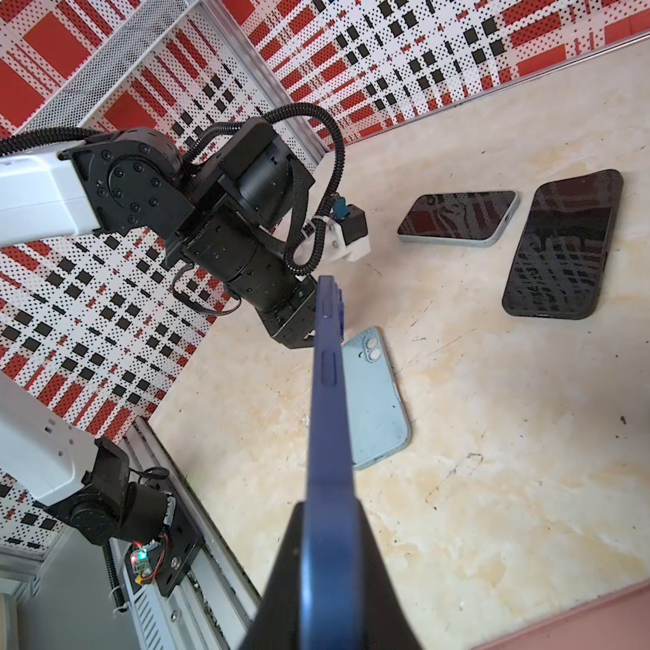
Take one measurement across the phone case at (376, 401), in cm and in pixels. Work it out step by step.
Physical size ≈ 15.1 cm
Edges: (369, 328), (382, 458)
Size in pixels = √((382 − 369)² + (458 − 328)²) = 131 px
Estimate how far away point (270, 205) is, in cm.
30.2
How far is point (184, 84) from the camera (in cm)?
75.4
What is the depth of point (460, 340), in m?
0.364
